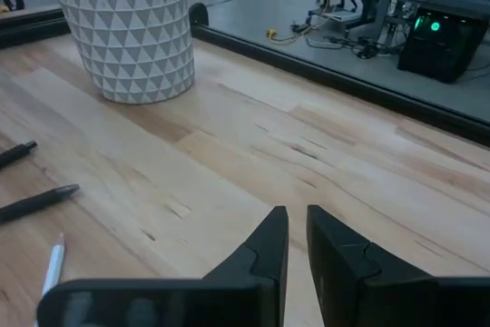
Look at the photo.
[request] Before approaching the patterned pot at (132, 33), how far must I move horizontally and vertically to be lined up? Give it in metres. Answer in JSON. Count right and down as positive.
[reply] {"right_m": -0.151, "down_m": -0.076}
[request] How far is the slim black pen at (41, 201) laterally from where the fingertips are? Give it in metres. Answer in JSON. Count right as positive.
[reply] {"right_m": -0.193}
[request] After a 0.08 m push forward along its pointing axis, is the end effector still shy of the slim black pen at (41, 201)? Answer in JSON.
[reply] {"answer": true}
